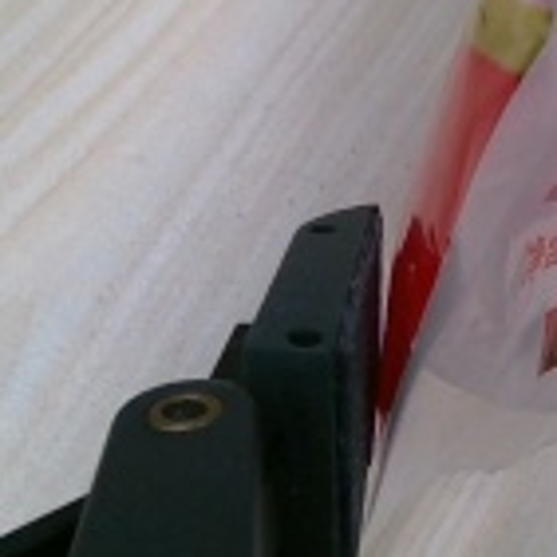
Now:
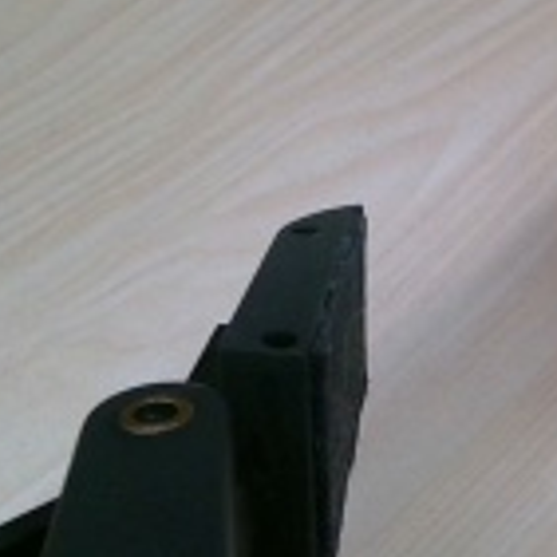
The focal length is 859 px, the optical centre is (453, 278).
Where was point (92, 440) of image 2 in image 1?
on the gripper
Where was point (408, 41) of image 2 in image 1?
out of view
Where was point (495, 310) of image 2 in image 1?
out of view
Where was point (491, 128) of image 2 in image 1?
[95, 282]
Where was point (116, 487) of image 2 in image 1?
on the gripper
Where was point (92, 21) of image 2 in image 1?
out of view
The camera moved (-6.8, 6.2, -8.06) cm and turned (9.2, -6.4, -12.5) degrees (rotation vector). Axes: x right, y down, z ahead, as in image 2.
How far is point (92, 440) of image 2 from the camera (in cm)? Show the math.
In image 1: it moves with the camera, so can't triangulate
Depth by eye ≈ 7.0 cm
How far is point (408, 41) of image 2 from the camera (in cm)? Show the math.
In image 1: out of view, so can't triangulate
Depth by eye ≈ 28.0 cm
